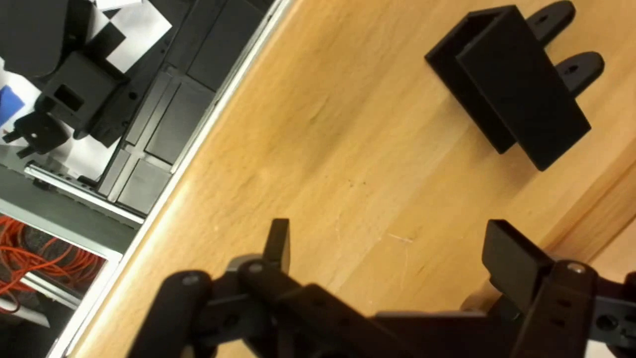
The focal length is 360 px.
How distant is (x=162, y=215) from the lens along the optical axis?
19.5 cm

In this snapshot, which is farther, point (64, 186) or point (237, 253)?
point (64, 186)

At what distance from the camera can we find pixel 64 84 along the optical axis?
1.107 ft

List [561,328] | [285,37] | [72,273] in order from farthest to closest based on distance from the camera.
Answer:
[72,273] > [285,37] > [561,328]

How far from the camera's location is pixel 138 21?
36.7 centimetres

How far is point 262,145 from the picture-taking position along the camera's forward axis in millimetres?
190

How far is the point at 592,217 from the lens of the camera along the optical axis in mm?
237

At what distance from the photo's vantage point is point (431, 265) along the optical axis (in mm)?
232

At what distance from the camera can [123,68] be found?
1.245 feet

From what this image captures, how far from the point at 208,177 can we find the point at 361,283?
0.375 feet

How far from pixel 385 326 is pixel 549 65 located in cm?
14.0

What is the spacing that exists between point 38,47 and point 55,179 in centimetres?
12.8

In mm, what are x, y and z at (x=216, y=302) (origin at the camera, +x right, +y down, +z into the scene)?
(-30, 36, 107)

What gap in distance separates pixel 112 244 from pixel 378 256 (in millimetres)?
310

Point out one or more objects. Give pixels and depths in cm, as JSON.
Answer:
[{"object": "black bracket", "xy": [524, 86], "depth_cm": 16.2}]

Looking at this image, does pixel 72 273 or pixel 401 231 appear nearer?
pixel 401 231

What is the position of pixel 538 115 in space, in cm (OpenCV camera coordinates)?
(10.0, -3.0, 16.7)

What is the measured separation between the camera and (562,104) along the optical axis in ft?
0.547
